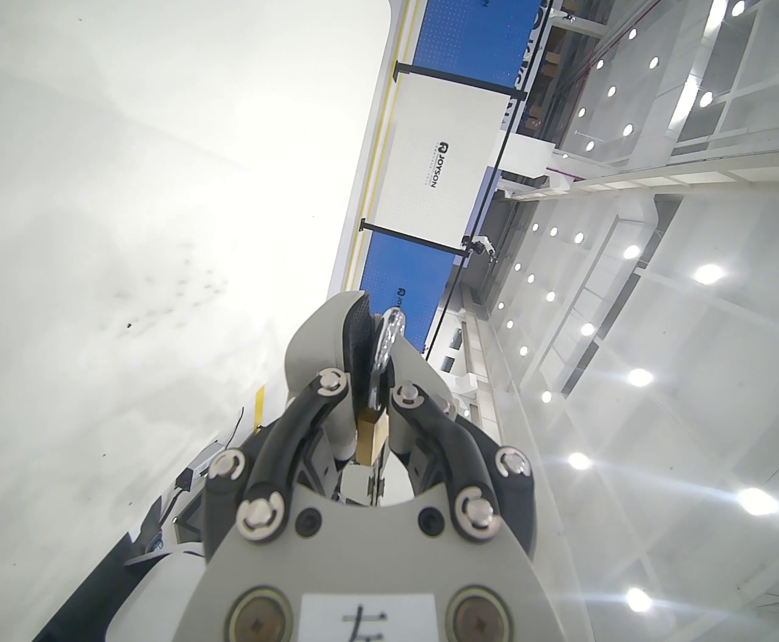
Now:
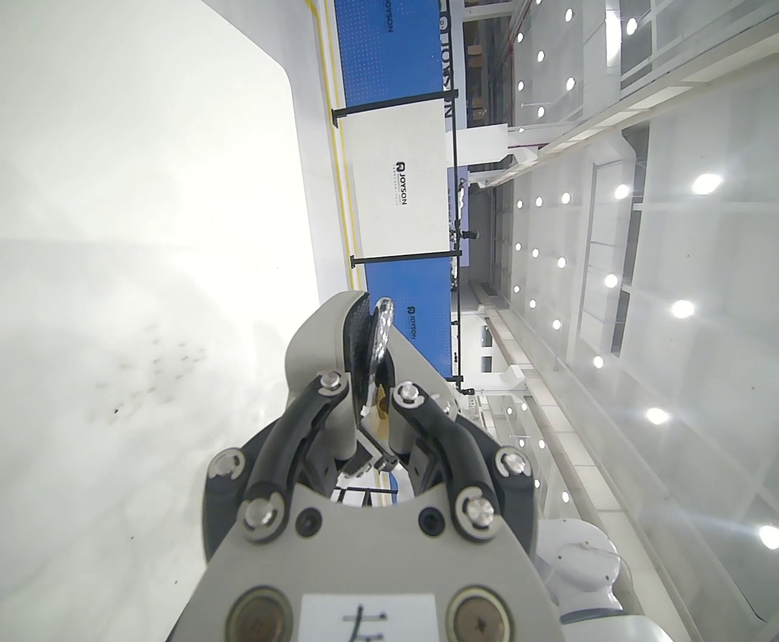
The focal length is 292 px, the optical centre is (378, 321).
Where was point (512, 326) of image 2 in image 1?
[483, 338]
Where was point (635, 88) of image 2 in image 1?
[684, 159]
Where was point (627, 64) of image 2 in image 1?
[687, 133]
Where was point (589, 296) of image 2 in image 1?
[562, 336]
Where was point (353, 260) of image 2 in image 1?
[363, 223]
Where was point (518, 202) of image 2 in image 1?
[534, 225]
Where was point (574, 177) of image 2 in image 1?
[594, 221]
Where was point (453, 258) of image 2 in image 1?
[457, 256]
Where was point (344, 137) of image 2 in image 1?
[399, 94]
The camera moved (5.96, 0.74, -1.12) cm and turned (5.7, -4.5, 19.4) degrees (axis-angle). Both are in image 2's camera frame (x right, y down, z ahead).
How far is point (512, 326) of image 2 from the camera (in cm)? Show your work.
In image 1: (483, 338)
Lens distortion: small
Corrected for the turn = (483, 338) rotated by (-5.7, 4.5, -19.4) degrees = (515, 327)
Shift in x = 515 - 512 = 3 px, too small to triangulate
Estimated depth ≈ 724.0 cm
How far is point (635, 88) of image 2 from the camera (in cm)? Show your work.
In image 1: (684, 159)
Lens distortion: too large to triangulate
Estimated depth ≈ 348.6 cm
